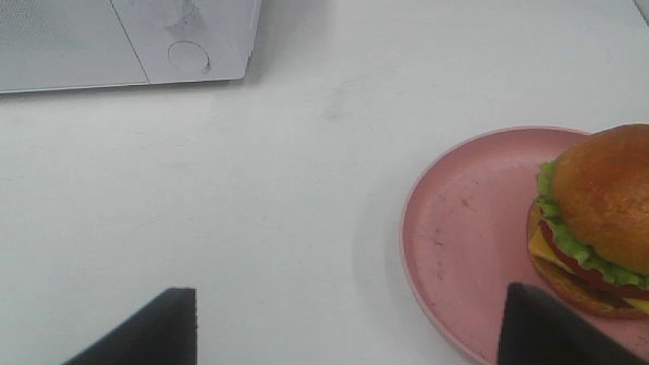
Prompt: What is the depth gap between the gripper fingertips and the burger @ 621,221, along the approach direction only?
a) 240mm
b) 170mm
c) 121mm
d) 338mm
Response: b

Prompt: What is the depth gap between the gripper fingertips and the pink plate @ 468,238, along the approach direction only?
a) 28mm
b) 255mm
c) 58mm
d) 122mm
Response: b

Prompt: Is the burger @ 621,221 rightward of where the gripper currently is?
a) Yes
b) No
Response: a

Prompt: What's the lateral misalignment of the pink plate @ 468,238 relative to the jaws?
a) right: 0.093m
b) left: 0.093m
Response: a

